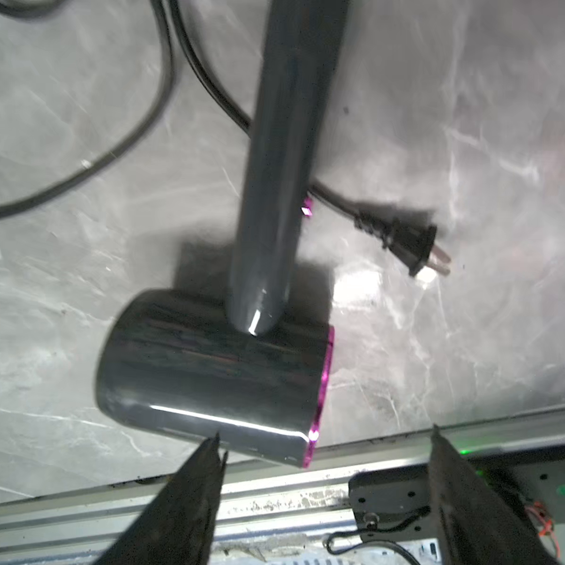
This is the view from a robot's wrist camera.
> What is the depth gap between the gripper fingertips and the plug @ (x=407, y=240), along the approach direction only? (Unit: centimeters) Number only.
10.7
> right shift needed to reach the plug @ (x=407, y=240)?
Yes
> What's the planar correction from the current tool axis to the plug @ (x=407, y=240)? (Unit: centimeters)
right by 5.0, then up by 2.4
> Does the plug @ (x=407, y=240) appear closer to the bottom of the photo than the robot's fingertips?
No
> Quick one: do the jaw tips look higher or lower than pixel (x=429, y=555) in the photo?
Higher
